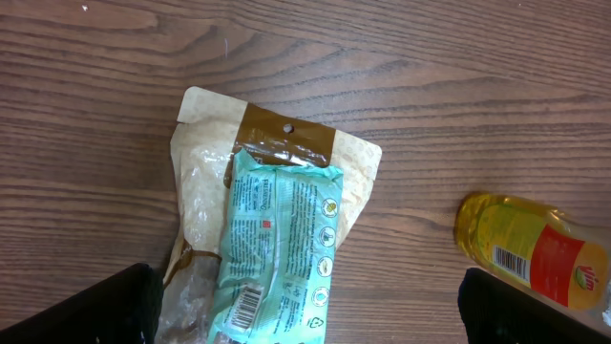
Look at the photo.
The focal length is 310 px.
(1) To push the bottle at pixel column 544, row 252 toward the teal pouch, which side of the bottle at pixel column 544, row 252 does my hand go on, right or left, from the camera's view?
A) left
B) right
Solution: B) right
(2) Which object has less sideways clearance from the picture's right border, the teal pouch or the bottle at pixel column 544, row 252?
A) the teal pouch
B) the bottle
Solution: B) the bottle
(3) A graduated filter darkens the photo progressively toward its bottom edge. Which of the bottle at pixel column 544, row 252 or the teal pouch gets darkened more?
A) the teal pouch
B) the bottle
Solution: B) the bottle
